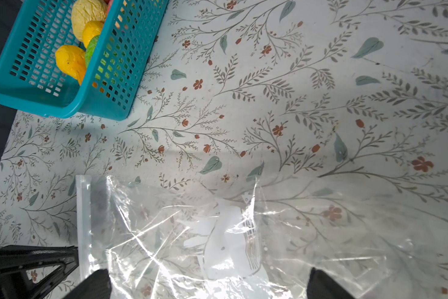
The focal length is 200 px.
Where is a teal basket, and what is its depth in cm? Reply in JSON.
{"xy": [30, 87], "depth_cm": 39.1}
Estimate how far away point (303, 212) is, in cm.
22.5
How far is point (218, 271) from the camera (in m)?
0.244
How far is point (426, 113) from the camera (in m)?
0.203
